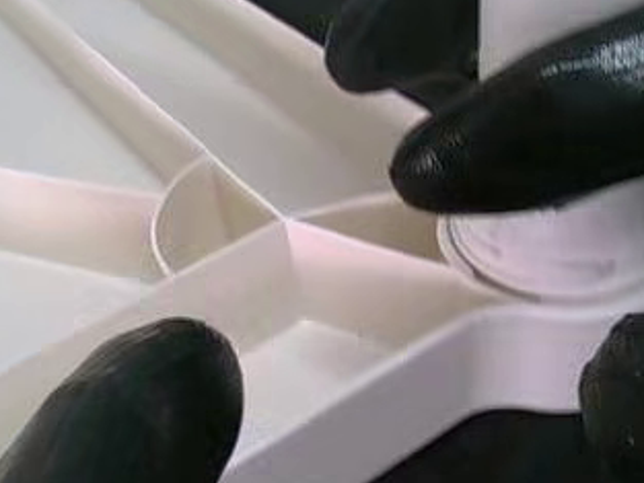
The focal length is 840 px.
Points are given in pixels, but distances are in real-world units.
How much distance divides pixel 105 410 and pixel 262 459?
0.03 meters

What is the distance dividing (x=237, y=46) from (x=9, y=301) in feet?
0.24

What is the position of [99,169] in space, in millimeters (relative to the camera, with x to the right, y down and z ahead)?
(-44, -14, 165)

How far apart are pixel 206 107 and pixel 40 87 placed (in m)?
0.04

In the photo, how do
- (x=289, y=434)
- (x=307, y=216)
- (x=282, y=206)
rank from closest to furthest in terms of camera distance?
(x=289, y=434)
(x=307, y=216)
(x=282, y=206)

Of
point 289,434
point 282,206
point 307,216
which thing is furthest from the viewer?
point 282,206

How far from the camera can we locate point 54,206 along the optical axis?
133mm

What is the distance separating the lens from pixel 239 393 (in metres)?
0.09

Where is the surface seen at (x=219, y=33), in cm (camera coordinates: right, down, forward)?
(-2.3, -4.5, 18.3)

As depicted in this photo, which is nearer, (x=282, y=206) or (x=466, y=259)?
(x=466, y=259)

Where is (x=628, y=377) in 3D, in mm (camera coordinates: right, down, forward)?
(32, 14, 85)

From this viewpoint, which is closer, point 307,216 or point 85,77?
point 307,216

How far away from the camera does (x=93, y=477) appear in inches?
2.37

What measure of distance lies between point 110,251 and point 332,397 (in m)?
0.06

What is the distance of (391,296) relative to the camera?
0.12 meters

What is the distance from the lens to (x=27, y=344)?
130 millimetres

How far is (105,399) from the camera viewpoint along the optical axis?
2.63 inches

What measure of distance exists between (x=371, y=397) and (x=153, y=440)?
36 mm

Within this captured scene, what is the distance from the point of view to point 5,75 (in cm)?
19.9

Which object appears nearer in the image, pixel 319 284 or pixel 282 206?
pixel 319 284

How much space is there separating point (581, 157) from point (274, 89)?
0.313ft

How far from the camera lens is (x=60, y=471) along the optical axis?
60 mm

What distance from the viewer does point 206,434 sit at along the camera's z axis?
0.08 meters
